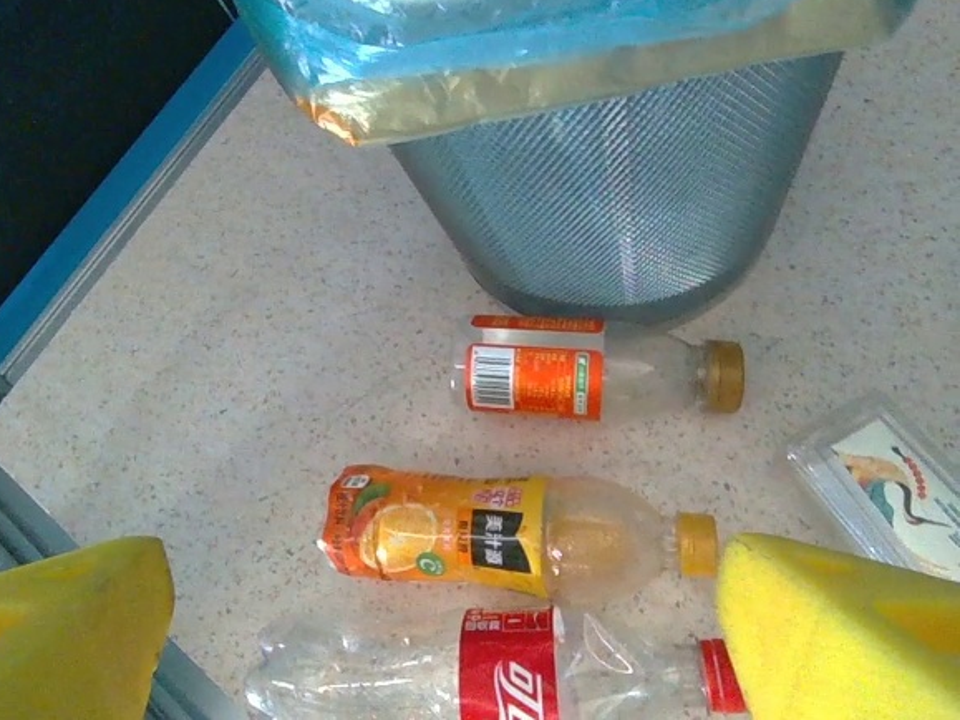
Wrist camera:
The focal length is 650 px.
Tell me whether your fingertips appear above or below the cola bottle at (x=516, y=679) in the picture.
In the picture, the fingertips are above the cola bottle at (x=516, y=679).
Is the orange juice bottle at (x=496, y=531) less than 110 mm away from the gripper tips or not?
no
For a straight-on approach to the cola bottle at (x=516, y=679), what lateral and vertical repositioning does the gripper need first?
The move is 36 mm right and 200 mm down.
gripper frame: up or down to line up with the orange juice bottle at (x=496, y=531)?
In the gripper's frame, the vertical direction toward the orange juice bottle at (x=496, y=531) is down.
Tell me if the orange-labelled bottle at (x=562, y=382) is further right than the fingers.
yes
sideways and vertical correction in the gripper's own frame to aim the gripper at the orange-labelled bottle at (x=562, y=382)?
The alignment correction needed for the orange-labelled bottle at (x=562, y=382) in the gripper frame is 68 mm right and 108 mm down.
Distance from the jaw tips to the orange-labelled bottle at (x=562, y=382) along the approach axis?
About 232 mm, forward only.
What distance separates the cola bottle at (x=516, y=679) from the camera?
I'd estimate 292 mm.
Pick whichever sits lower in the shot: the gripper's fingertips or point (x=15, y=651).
In the shot, point (x=15, y=651) appears lower than the gripper's fingertips.
